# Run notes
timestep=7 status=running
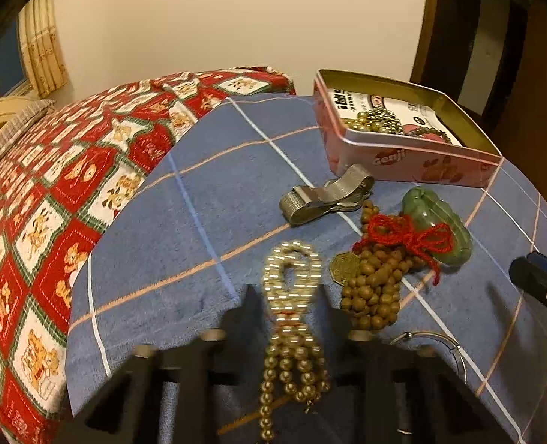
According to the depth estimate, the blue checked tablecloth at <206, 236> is 14.6 centimetres from the camera.
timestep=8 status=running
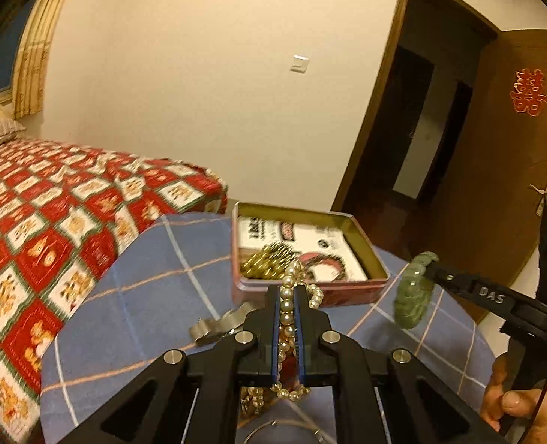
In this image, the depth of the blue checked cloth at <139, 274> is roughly 23.1 centimetres.
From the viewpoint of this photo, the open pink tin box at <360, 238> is 34.7 centimetres away.
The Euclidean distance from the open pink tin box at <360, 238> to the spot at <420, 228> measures 166.1 centimetres.
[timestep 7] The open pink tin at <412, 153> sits 15.8 centimetres from the camera.
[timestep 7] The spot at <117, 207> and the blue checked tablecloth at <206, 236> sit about 11.1 centimetres from each other.
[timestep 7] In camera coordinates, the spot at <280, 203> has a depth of 15.5 centimetres.
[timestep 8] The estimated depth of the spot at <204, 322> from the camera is 19.7 centimetres.
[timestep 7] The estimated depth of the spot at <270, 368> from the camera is 9.6 centimetres.
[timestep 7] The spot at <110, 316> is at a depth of 10.4 centimetres.
